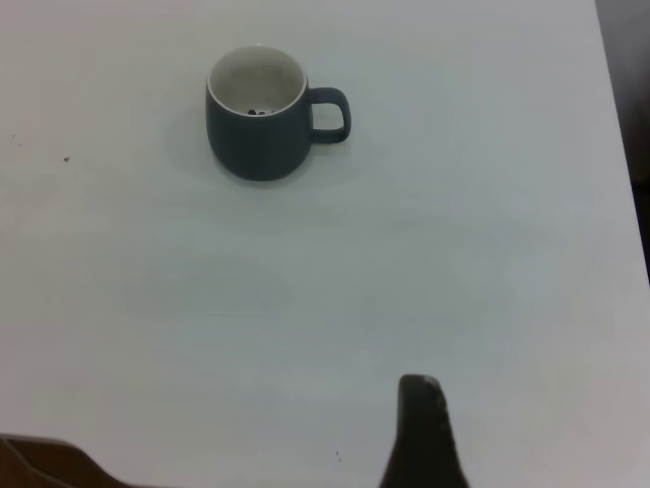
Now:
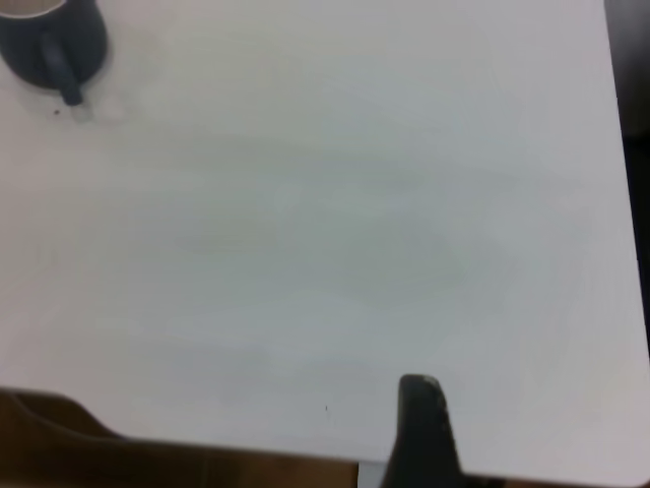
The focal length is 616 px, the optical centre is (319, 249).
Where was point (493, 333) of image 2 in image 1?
[506, 373]
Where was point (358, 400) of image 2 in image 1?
[368, 444]
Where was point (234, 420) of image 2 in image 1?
[240, 467]
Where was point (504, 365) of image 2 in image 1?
[519, 406]
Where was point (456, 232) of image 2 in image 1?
[465, 270]
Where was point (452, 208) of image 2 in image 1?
[460, 246]
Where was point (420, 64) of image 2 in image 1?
[423, 106]
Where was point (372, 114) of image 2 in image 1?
[376, 155]
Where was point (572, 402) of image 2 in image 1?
[592, 444]
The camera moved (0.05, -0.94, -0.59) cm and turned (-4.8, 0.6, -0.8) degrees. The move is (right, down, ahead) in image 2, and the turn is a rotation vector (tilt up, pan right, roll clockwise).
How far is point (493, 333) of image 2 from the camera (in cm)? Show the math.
In image 1: (506, 373)
Lens distortion: small
Without the rotation = (506, 373) rotated by (4.8, -0.6, 0.8) degrees = (495, 322)
Disparity in y = 322 - 333 = -11 px
Pixels from centre = 322 - 249 = 73 px
Depth = (focal length * move down - pixels from centre * move ahead) / disparity = (616 * (-0.94) - 73 * (-0.59)) / (-11) = (-579.04 - (-43.07)) / (-11) = -535.97 / (-11) = 48.7 cm
